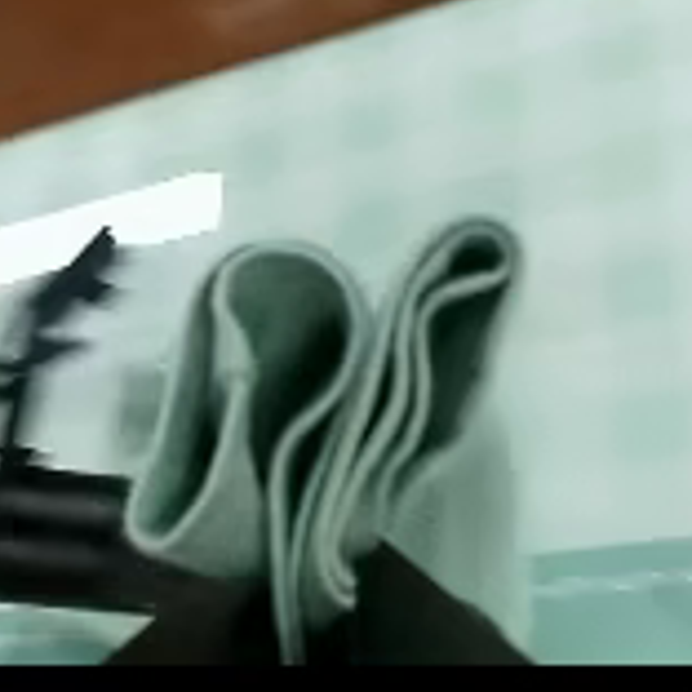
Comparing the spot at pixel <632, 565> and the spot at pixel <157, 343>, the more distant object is the spot at pixel <157, 343>.
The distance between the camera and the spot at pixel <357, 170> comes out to 66.2 cm.
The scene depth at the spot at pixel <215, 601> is 14.7 cm.
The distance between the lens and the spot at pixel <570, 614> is 50.6 cm.
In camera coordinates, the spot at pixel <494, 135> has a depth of 62.9 cm.
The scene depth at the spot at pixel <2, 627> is 63.5 cm.
